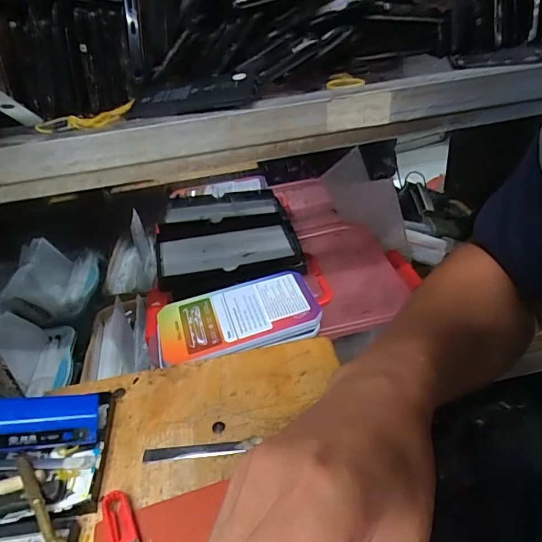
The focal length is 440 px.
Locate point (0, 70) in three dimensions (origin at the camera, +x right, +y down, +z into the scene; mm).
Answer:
(-201, -149, 329)

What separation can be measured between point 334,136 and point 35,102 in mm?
248

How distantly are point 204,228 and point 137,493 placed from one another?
0.36 metres

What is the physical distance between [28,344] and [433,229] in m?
0.62

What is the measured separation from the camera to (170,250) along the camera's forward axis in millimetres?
586

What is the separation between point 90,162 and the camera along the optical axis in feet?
1.04

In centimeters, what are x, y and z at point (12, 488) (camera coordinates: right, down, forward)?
(-19.3, 16.2, 33.0)

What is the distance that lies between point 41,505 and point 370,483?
259mm

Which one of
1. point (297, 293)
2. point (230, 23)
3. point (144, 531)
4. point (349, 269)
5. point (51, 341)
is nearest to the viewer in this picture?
point (144, 531)

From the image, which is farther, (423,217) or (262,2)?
(423,217)

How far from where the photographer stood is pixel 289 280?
0.53m

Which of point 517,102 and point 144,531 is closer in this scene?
point 144,531

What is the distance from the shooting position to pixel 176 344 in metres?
0.47

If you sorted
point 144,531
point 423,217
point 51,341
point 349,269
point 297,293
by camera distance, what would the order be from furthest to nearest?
point 423,217
point 51,341
point 349,269
point 297,293
point 144,531

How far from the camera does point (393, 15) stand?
34.7cm

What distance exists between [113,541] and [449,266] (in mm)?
315

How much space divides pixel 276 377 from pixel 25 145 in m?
0.27

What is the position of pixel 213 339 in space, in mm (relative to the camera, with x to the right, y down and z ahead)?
(-62, 73, 473)

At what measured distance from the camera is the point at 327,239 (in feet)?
2.08

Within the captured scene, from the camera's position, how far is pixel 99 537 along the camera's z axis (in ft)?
0.99

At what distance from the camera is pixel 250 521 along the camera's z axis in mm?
159

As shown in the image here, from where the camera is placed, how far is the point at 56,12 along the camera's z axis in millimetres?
302

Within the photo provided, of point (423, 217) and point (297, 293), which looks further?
point (423, 217)
